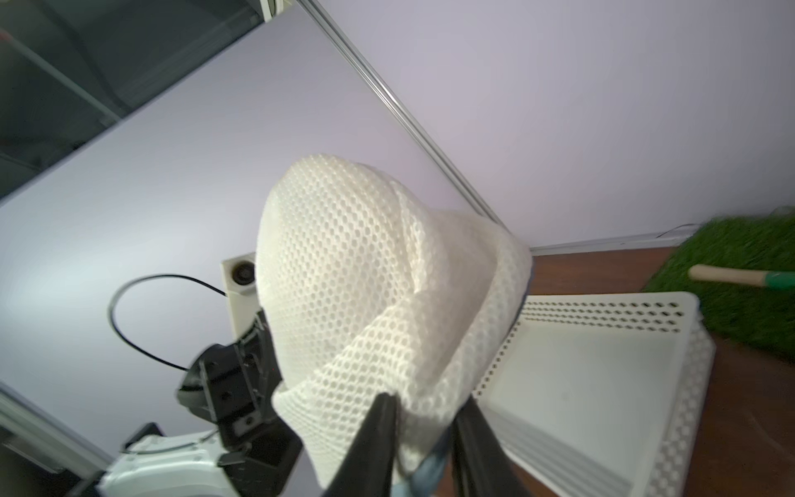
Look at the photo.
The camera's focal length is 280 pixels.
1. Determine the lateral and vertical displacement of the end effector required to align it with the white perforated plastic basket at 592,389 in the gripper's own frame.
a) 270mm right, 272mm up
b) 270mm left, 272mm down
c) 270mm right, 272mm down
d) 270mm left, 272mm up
c
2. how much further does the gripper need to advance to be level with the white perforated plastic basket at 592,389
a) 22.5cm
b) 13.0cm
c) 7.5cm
a
